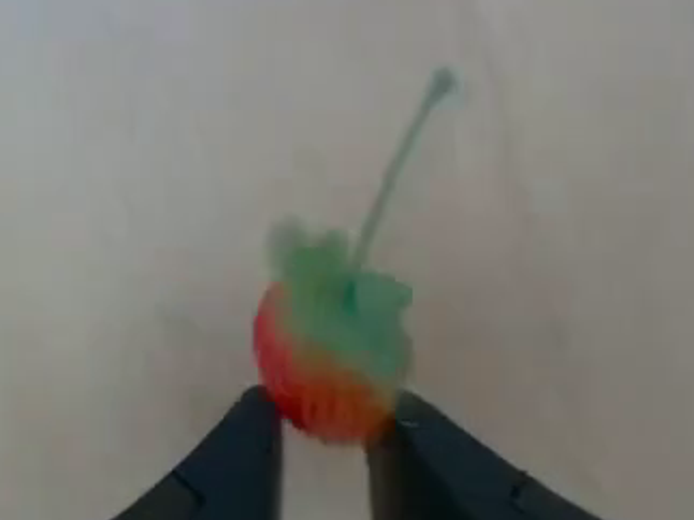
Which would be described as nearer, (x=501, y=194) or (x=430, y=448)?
(x=430, y=448)

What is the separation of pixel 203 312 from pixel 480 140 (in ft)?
0.193

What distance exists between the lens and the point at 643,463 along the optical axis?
5.00 inches

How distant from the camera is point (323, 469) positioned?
0.126 meters

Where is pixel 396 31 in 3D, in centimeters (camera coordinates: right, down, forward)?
(0.8, -4.1, 13.0)

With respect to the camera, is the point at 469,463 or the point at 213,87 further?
the point at 213,87

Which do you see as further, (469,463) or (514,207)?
(514,207)

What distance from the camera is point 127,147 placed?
0.418 ft

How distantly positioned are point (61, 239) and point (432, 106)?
7.3 cm

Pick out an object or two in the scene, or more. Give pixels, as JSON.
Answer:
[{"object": "small red strawberry", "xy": [323, 359]}]

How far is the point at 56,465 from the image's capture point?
0.407ft

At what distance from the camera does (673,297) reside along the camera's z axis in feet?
0.422

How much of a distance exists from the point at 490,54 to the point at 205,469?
0.091 meters

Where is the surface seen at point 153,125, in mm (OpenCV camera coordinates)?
(-36, -25, 128)

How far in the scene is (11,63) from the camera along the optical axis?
12.7cm

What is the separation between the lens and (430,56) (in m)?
0.130

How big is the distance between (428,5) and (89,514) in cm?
11.3

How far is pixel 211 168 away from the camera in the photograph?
0.419 feet
